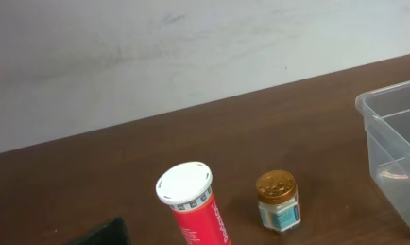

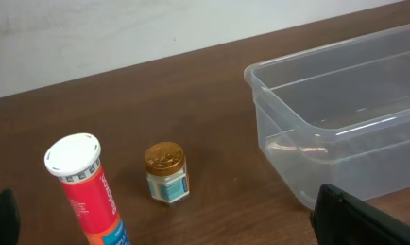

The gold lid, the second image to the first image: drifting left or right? right
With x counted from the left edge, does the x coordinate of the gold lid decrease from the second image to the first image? no
